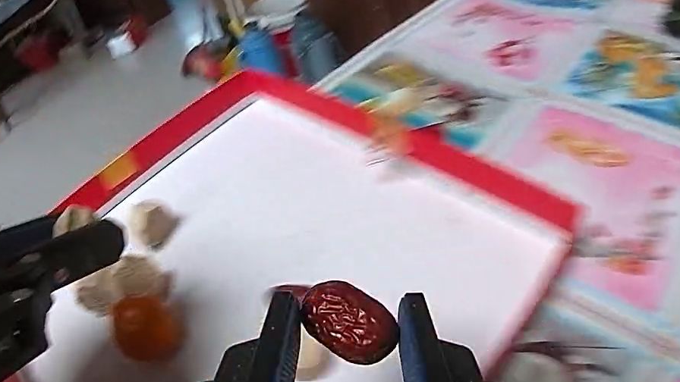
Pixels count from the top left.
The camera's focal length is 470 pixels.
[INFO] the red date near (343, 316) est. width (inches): 0.7
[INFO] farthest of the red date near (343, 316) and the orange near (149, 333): orange
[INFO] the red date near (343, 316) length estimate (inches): 1.1
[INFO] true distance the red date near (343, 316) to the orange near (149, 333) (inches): 4.9
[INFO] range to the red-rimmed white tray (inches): 11.1
